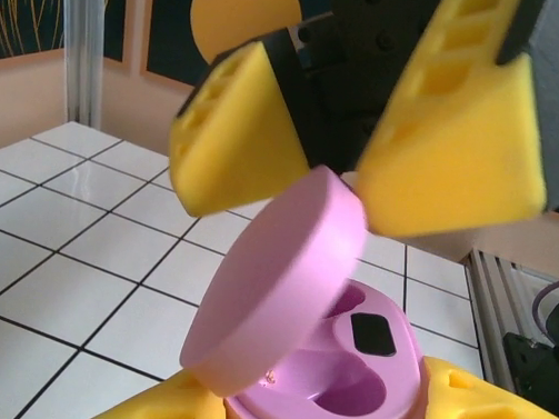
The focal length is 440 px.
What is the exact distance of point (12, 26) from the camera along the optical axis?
2.044 ft

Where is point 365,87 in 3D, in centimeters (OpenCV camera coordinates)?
(3.2, -4.5, 16.4)

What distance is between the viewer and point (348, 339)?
3.10 inches

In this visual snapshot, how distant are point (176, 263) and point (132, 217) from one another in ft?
0.345

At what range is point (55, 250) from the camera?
49.5 centimetres

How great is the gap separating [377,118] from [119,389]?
0.325m

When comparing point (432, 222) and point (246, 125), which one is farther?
point (246, 125)

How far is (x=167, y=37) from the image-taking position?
725 millimetres

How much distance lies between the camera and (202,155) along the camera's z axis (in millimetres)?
136

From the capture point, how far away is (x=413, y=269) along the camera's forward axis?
64.2 cm

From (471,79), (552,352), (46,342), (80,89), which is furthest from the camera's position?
(80,89)

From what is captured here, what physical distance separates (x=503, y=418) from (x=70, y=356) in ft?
1.312

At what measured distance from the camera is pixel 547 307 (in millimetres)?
645

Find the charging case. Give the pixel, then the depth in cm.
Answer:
[331, 400], 7.6 cm

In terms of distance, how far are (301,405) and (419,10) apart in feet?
0.400

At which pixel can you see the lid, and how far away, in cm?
[276, 267], 6.6 cm

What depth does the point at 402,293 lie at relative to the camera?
0.583 meters

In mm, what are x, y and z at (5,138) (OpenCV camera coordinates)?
(-401, -104, 670)

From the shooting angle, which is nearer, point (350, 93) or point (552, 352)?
point (350, 93)
